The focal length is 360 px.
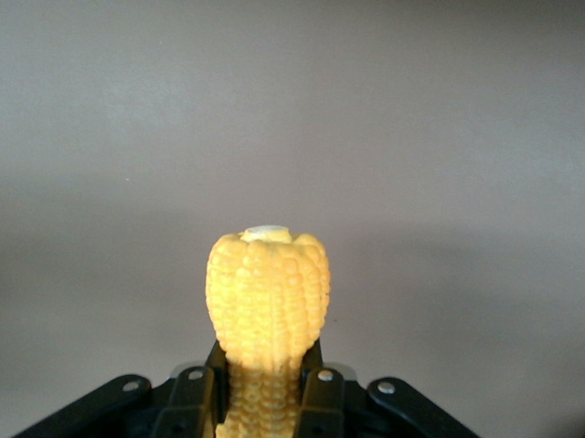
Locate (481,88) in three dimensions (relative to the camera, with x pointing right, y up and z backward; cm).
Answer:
(18.4, 13.1, -34.7)

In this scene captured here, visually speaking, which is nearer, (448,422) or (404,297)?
(448,422)

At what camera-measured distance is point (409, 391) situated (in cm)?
10.8

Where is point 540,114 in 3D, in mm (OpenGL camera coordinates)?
(244, 105, -348)

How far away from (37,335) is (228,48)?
402 millimetres

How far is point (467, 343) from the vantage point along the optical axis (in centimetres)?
39.2

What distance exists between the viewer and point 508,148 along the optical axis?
1.164 feet

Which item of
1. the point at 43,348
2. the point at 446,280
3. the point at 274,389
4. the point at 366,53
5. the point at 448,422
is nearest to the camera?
the point at 448,422

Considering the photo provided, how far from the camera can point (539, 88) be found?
0.344 meters

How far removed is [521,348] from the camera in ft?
1.275

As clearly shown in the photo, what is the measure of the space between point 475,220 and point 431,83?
14.8 cm

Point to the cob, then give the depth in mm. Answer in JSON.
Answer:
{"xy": [268, 306], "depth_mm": 121}

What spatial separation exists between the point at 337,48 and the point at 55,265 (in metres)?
0.394

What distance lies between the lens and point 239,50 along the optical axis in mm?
355

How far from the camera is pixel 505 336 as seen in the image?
0.388 metres

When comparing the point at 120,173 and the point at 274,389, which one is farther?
the point at 120,173

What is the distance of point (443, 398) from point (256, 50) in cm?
43.4

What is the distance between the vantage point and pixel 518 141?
353mm
